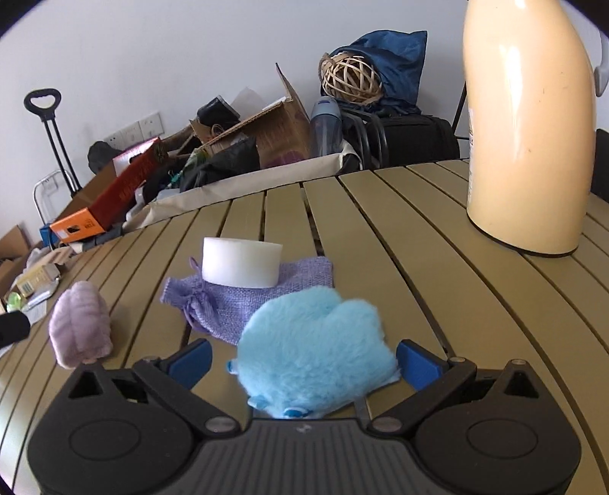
Q1. If someone denied that the white tape roll at (231, 262) is farther from the camera than the pale blue fluffy wad at (311, 353), would they be wrong or right? Answer in JSON.
A1. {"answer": "wrong"}

Q2. Suppose both were swapped for identical balls at the same spots. Which ball would appear tinier, the pale blue fluffy wad at (311, 353) or the white tape roll at (231, 262)? Answer in JSON.
A2. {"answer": "the white tape roll"}

Q3. If the robot must leave behind whichever item appears nearer the top of the photo, which of the pale blue fluffy wad at (311, 353) or the white tape roll at (231, 262) does it take? Answer in JSON.
A3. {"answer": "the pale blue fluffy wad"}

